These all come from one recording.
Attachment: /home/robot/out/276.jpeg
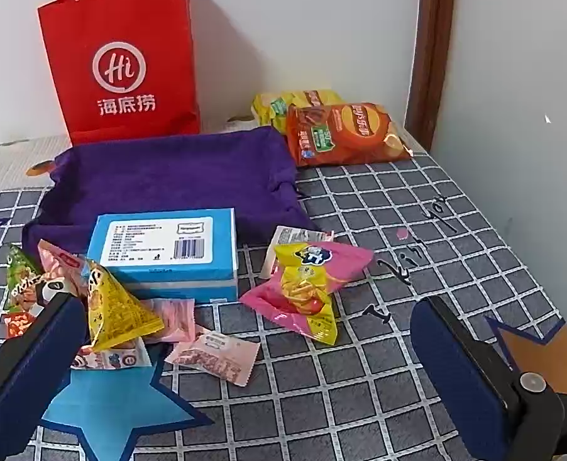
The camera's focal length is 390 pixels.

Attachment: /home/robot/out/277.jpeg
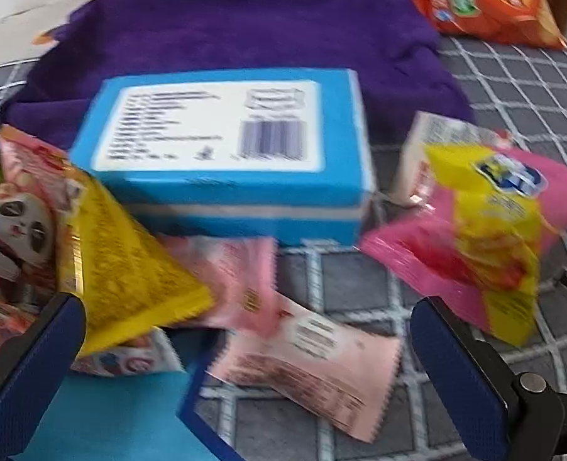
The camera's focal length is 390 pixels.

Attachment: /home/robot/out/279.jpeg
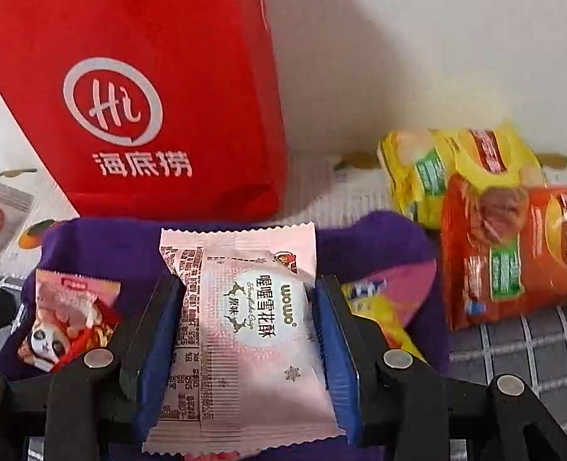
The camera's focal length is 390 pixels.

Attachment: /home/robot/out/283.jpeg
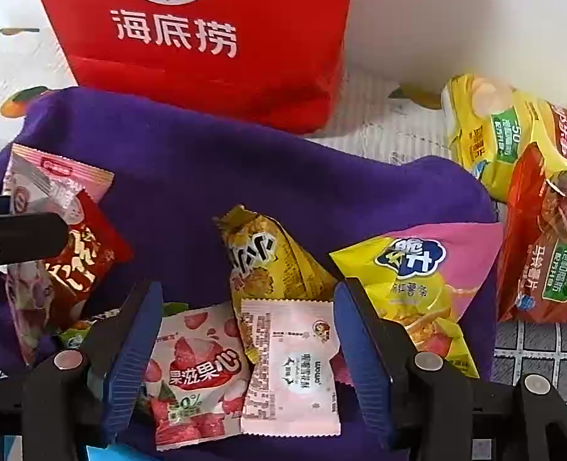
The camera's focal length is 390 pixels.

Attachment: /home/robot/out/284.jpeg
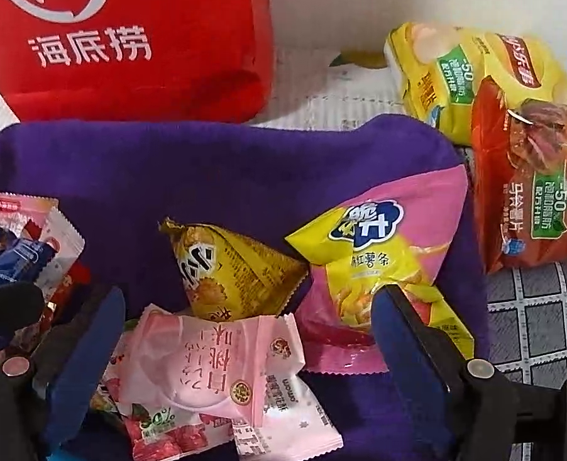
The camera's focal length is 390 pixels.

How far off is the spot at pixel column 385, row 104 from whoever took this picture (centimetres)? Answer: 29.7 centimetres
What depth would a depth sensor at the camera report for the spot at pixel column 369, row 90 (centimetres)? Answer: 30.3 centimetres
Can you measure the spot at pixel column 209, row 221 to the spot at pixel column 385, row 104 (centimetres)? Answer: 17.1 centimetres
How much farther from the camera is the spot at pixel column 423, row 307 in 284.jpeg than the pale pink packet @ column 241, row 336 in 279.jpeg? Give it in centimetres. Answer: 6.2 centimetres
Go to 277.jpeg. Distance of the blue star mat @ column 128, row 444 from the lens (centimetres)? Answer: 15.1 centimetres
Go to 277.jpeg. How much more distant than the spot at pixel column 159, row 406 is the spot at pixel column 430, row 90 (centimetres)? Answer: 7.2 centimetres
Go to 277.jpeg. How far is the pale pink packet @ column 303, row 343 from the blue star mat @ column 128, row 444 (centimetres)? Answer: 9.5 centimetres
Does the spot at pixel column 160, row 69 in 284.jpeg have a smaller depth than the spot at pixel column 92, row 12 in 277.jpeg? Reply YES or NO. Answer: YES
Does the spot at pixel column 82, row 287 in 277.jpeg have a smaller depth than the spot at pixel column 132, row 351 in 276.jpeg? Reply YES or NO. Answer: YES
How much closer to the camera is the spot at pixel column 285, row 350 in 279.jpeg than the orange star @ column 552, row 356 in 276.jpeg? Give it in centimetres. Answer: 23.1 centimetres
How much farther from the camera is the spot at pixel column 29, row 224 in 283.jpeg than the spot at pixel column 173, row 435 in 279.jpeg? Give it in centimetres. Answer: 3.4 centimetres
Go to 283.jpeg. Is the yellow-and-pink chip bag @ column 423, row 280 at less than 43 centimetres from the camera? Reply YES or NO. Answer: YES
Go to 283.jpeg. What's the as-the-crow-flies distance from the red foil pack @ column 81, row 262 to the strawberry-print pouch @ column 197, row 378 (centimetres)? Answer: 9.5 centimetres
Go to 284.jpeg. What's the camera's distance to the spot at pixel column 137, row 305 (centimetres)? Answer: 22.0 centimetres
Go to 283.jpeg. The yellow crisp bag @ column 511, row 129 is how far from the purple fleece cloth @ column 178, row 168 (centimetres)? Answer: 25.3 centimetres
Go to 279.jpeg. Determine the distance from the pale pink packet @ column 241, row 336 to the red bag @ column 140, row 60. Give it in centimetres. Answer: 20.7 centimetres
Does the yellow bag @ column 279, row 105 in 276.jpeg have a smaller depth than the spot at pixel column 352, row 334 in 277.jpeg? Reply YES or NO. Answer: NO
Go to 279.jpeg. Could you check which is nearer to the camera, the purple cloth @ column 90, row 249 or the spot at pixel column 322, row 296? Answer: the spot at pixel column 322, row 296
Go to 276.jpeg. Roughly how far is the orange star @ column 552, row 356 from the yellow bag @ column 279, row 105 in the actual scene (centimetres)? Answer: 55.4 centimetres
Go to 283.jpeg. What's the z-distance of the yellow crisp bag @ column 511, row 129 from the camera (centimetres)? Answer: 25.2 centimetres
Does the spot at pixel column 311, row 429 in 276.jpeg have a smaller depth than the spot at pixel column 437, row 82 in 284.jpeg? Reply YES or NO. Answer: NO
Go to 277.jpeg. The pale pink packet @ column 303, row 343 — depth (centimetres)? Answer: 16.8 centimetres
